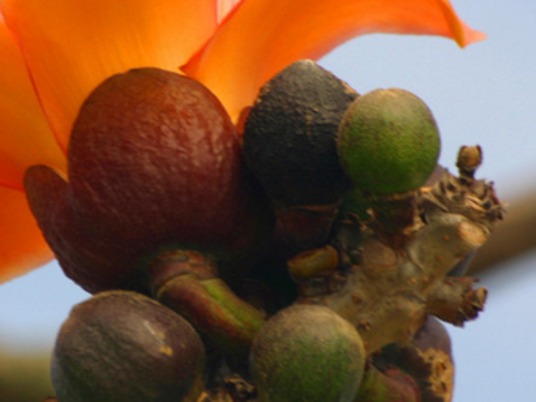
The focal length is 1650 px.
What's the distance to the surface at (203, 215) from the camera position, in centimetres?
25.2 cm
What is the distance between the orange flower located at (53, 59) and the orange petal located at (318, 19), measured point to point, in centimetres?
4.9 cm
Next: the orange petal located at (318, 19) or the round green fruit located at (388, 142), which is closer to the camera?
The round green fruit
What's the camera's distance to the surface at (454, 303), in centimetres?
24.8 cm
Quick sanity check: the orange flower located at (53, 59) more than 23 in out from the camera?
No
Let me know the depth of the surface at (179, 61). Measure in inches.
10.7 in
